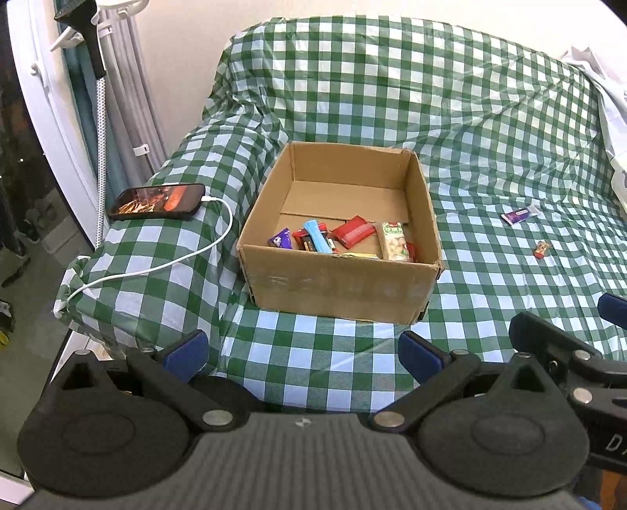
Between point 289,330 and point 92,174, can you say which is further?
point 92,174

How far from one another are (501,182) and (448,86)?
0.31 m

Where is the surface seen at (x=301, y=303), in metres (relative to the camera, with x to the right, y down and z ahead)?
(-0.005, 0.065, 0.451)

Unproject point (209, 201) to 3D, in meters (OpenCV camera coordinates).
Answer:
(-0.160, -0.101, 0.460)

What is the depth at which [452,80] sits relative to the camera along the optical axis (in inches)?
23.73

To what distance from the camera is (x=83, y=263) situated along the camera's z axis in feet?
1.13

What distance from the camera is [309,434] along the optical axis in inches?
2.15

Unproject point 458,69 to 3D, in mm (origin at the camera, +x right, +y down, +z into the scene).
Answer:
(417, -525, 583)

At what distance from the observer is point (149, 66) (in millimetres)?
789

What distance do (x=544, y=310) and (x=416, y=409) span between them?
0.57 meters

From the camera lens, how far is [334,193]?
25.52 inches

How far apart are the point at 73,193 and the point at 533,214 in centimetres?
152.8

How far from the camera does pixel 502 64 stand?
54.1 centimetres

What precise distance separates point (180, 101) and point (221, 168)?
0.65 m

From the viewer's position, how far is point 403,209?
1.965 feet

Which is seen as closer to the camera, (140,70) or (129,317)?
(129,317)

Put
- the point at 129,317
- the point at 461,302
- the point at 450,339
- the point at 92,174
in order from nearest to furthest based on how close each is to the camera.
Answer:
1. the point at 129,317
2. the point at 450,339
3. the point at 461,302
4. the point at 92,174

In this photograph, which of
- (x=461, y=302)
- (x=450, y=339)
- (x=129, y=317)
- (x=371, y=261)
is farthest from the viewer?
(x=461, y=302)

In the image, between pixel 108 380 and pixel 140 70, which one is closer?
pixel 108 380

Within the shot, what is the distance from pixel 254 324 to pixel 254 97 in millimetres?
604

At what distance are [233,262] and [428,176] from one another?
0.54 metres

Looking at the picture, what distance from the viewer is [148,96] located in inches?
33.23

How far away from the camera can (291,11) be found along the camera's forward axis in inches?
24.93
